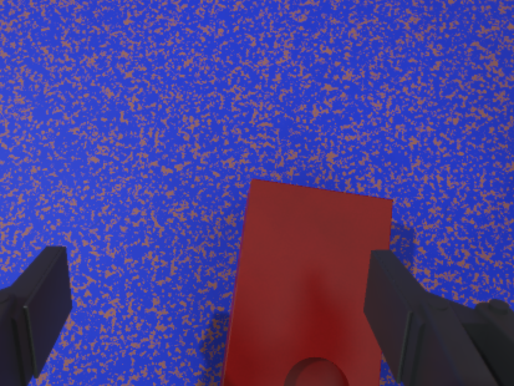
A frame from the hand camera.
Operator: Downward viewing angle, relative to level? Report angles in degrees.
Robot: roughly 77°
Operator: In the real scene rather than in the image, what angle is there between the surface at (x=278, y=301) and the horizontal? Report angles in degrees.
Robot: roughly 0°
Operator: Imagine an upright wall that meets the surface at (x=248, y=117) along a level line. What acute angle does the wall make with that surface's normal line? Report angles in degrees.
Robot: roughly 0°
